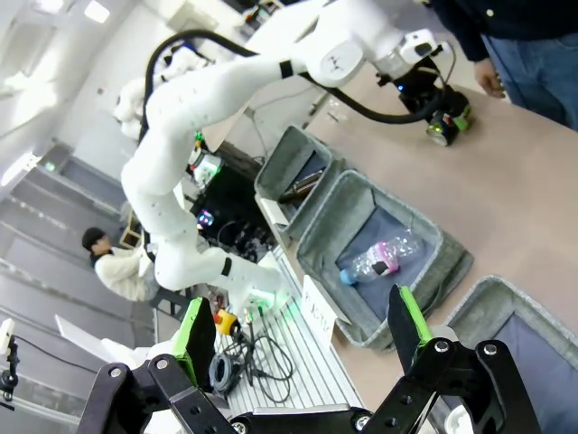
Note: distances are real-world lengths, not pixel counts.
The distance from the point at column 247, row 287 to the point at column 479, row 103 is 32 inches.
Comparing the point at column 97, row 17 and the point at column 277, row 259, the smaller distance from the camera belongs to the point at column 277, row 259.
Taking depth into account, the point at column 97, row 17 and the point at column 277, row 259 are 182 inches apart.
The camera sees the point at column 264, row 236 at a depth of 97 inches.
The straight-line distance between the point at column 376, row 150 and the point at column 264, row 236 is 70 inches.
